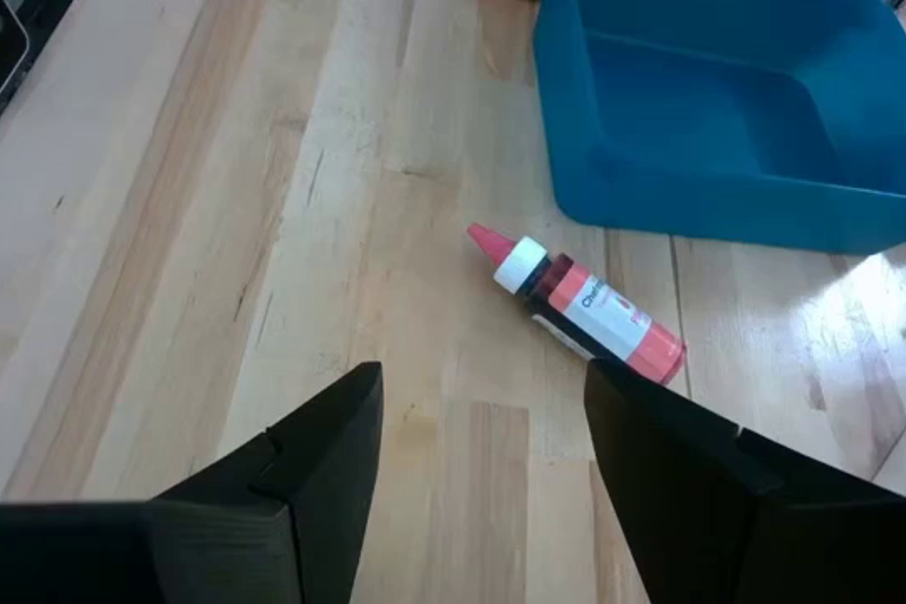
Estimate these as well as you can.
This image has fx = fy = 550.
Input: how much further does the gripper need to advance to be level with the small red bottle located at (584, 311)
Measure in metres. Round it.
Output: 0.14
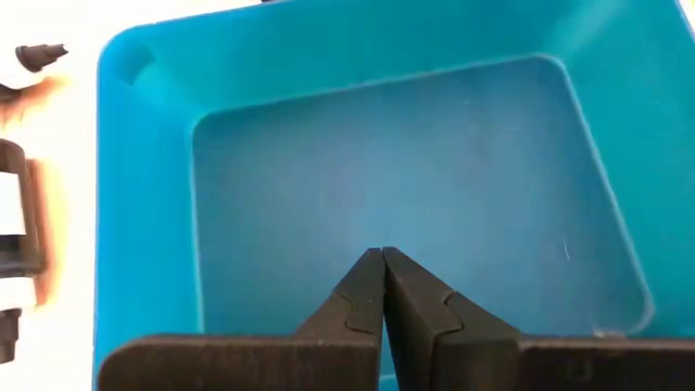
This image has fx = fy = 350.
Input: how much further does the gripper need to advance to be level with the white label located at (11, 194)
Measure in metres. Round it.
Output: 0.08
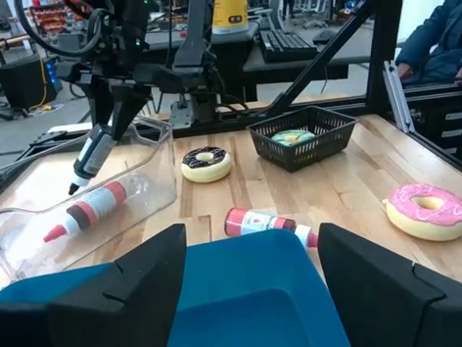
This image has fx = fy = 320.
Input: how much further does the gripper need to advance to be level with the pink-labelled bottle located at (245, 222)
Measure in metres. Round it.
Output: 0.22
